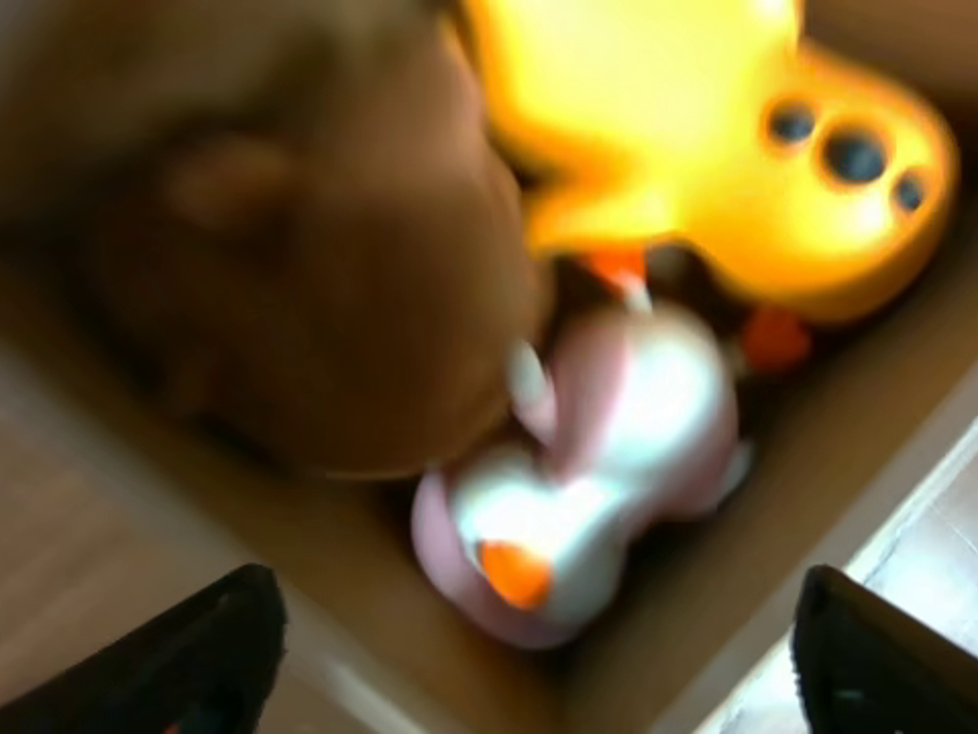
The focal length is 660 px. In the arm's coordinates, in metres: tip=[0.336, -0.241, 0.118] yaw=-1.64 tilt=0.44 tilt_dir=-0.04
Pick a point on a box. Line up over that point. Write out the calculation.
Box: at (21, 84)
Going straight down, the gripper lands at: (526, 506)
Offset right in the image ~ -0.104 m
Offset up in the image ~ 0.090 m
Image right, in the arm's axes = (cos(yaw), sin(yaw)) = (cos(-1.64), sin(-1.64)) = (-0.069, -0.998)
Image up, in the arm's axes = (-sin(yaw), cos(yaw)) = (0.998, -0.069)
Move = offset right * image right + offset up * image up = -0.104 * (-0.069, -0.998) + 0.090 * (0.998, -0.069) = (0.097, 0.098) m
New position = tip + move = (0.336, -0.241) + (0.097, 0.098) = (0.433, -0.143) m
Length of the move = sqrt(0.097**2 + 0.098**2) = 0.138 m
Lined up before the move (within 0.02 m)? 0.138 >= 0.02, so no
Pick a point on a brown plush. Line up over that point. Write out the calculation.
Brown plush: at (310, 272)
Going straight down, the gripper lands at: (526, 506)
Offset right in the image ~ -0.046 m
Offset up in the image ~ 0.052 m
Image right, in the arm's axes = (cos(yaw), sin(yaw)) = (cos(-1.64), sin(-1.64)) = (-0.069, -0.998)
Image up, in the arm's axes = (-sin(yaw), cos(yaw)) = (0.998, -0.069)
Move = offset right * image right + offset up * image up = -0.046 * (-0.069, -0.998) + 0.052 * (0.998, -0.069) = (0.055, 0.042) m
New position = tip + move = (0.336, -0.241) + (0.055, 0.042) = (0.391, -0.199) m
Length of the move = sqrt(0.055**2 + 0.042**2) = 0.069 m
Lined up before the move (within 0.02 m)? 0.069 >= 0.02, so no
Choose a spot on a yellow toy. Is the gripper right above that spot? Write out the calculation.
Yellow toy: at (714, 139)
Going straight down, the gripper lands at: (526, 506)
Offset right in the image ~ 0.041 m
Offset up in the image ~ 0.083 m
Image right, in the arm's axes = (cos(yaw), sin(yaw)) = (cos(-1.64), sin(-1.64)) = (-0.069, -0.998)
Image up, in the arm's axes = (-sin(yaw), cos(yaw)) = (0.998, -0.069)
Move = offset right * image right + offset up * image up = 0.041 * (-0.069, -0.998) + 0.083 * (0.998, -0.069) = (0.080, -0.047) m
New position = tip + move = (0.336, -0.241) + (0.080, -0.047) = (0.416, -0.288) m
Length of the move = sqrt(0.080**2 + (-0.047)**2) = 0.093 m
Lined up (within 0.02 m)? 0.093 >= 0.02, so no
